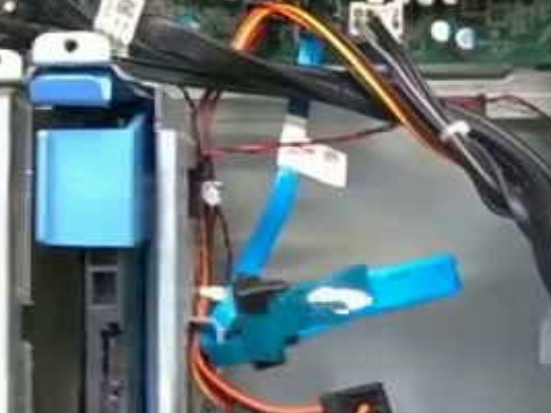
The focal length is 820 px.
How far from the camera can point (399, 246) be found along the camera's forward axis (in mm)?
342

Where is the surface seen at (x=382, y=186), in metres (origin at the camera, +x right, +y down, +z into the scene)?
(0.043, -0.008, 0.340)

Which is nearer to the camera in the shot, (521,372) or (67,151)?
(67,151)

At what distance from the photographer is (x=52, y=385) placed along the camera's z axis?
188 mm

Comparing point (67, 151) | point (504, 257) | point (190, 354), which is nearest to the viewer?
point (67, 151)

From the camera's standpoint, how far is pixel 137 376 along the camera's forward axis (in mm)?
193

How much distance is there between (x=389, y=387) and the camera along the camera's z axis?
344 mm

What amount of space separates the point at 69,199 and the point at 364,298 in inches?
3.14

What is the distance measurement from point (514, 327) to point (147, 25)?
0.194 metres

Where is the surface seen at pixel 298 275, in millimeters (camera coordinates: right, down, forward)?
(9, 28, 342)

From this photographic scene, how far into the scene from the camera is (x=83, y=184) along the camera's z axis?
180mm

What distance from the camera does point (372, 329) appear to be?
34.3cm

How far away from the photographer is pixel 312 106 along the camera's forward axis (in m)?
0.280

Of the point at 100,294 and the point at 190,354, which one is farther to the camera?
the point at 190,354

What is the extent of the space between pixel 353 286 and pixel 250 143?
0.130m

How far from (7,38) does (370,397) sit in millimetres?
192

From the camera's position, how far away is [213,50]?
252 millimetres

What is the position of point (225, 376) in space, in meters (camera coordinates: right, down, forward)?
(-0.021, 0.069, 0.342)

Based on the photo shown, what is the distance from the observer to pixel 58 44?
0.178 metres

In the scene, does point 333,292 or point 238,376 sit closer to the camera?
point 333,292

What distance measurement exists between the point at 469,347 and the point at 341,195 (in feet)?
0.261

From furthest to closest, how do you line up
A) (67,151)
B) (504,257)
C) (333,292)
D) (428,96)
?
(504,257) → (428,96) → (333,292) → (67,151)

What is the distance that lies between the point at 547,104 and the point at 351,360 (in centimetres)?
12.8
